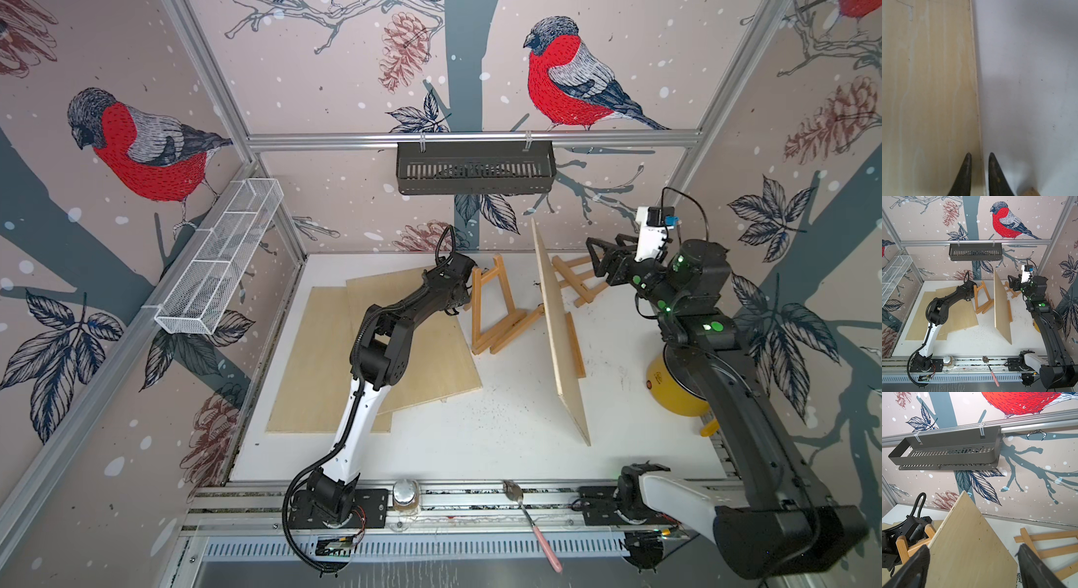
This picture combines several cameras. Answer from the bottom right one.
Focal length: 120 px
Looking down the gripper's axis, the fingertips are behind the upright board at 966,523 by 5.5 inches.
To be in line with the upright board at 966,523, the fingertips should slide 0.7 inches to the left.
